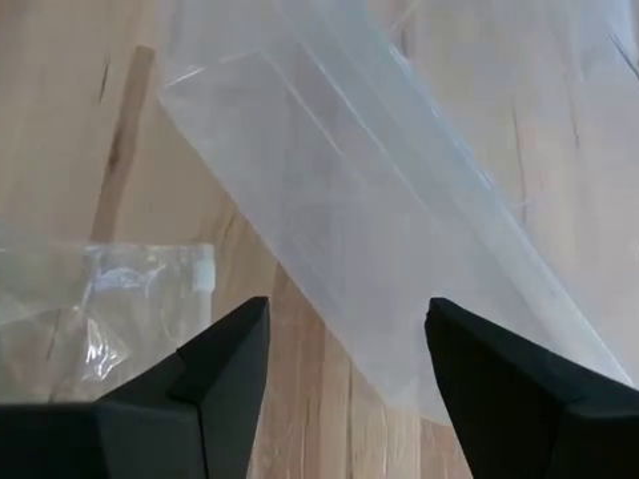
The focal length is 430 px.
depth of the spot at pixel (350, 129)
about 25.9 centimetres
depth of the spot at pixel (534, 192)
about 31.1 centimetres
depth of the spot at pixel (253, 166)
about 22.7 centimetres
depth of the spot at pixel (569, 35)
about 38.2 centimetres
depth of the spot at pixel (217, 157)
about 22.1 centimetres
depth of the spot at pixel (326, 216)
about 23.8 centimetres
